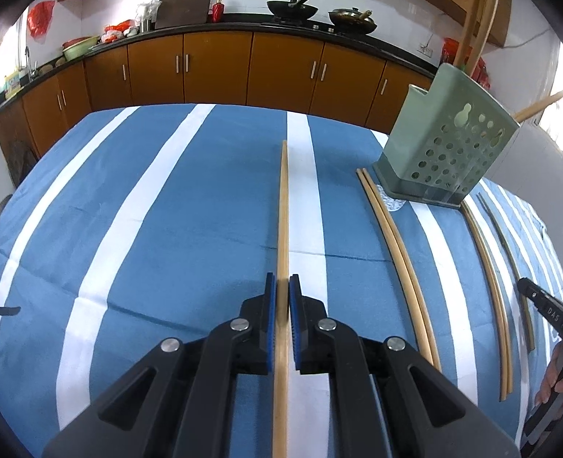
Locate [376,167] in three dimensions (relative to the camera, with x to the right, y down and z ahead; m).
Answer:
(0.105, -0.068, 0.226)

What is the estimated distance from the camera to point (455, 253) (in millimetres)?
170

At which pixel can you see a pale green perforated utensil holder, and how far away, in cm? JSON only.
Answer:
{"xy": [447, 149], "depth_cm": 15.4}

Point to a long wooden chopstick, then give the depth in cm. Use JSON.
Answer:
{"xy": [282, 208], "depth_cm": 16.2}

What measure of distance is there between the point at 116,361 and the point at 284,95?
133.2 cm

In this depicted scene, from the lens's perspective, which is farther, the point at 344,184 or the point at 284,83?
the point at 284,83

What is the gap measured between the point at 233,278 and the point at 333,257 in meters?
0.067

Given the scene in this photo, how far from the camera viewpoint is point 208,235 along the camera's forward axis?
0.144 metres

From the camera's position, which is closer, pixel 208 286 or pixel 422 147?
pixel 208 286

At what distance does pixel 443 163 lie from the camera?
16.8 centimetres

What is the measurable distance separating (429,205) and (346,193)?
107 millimetres

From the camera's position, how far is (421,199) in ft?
0.680

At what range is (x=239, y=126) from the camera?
239 mm

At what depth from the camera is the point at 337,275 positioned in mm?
140

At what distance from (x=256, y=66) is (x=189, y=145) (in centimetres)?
109.3

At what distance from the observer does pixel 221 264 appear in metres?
0.132

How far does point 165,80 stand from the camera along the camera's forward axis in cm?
95.6

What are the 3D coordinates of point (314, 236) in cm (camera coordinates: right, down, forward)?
(2.3, 0.6, 15.7)

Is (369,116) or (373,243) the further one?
(369,116)
